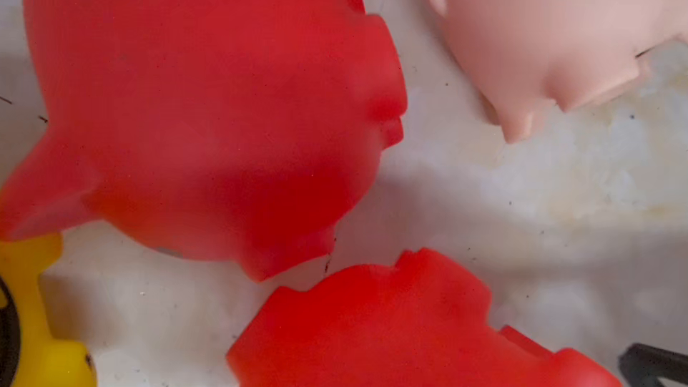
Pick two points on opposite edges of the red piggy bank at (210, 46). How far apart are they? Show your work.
Real size ≈ 9.7 cm
Edges: (26, 23), (400, 71)
Size in pixels = √((400 - 26)² + (71 - 23)²) = 377 px
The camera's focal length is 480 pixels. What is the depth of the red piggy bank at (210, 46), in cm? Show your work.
Depth = focal length · real size / size in pixels = 480 · 9.7 / 377 = 12.4 cm
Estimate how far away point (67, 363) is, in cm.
15.9
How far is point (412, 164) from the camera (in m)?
0.228
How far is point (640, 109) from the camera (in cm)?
26.4
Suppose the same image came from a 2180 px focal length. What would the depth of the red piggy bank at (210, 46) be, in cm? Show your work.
Depth = focal length · real size / size in pixels = 2180 · 9.7 / 377 = 56.1 cm
